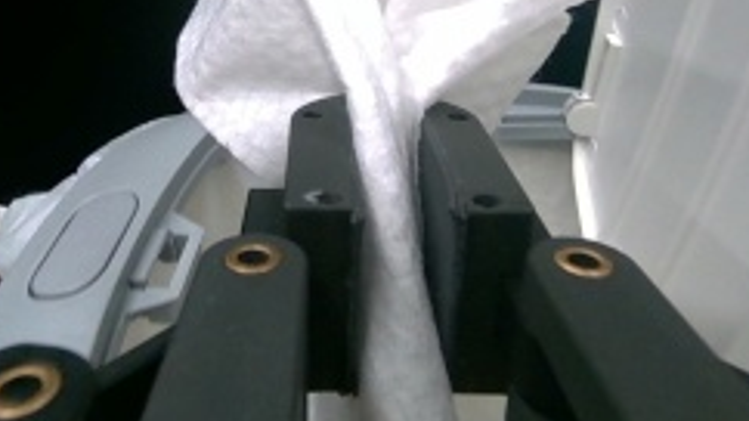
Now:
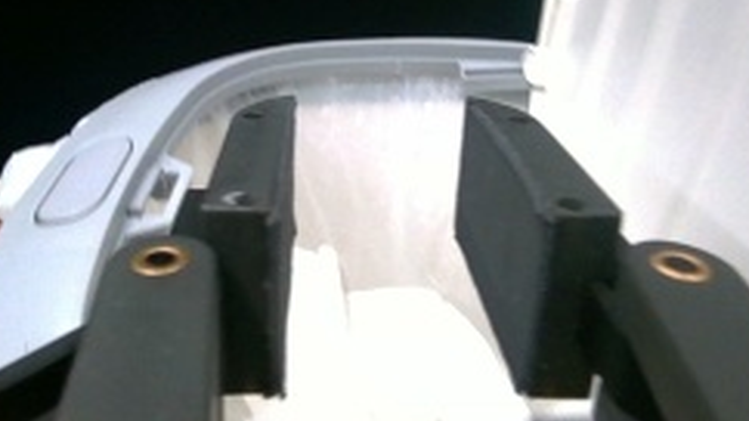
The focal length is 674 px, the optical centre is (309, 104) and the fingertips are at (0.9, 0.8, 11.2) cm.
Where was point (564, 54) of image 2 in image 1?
[614, 100]
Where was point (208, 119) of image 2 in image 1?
[223, 162]
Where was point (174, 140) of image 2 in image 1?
[182, 197]
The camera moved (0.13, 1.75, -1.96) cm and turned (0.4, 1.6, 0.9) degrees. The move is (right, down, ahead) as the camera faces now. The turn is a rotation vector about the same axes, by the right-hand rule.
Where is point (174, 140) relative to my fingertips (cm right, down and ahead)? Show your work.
In image 1: (182, 197)
Lens distortion: small
Corrected for the turn = (182, 197) rotated by (-0.4, -1.6, -0.9) degrees = (164, 204)
Parallax in y = 204 - 140 = 64 px
Pixels from centre = 204 - 104 = 100 px
Depth = (focal length * move down - pixels from centre * move ahead) / parallax = (674 * 1.75 - 100 * (-1.96)) / 64 = (1179.5 - (-196)) / 64 = 1375.5 / 64 = 21.5 cm
Right of the camera = (x - centre x) * depth / focal length = (174 - 309) * 21.5 / 674 = -4.3 cm
Down from the camera = (y - centre y) * depth / focal length = (140 - 104) * 21.5 / 674 = 1.1 cm
Offset = (right, down, depth) - fingertips = (-4.3, 1.1, 21.5) - (0.9, 0.8, 11.2) = (-5.2, 0.3, 10.3) cm
If I closed now, would that point be between the fingertips? no
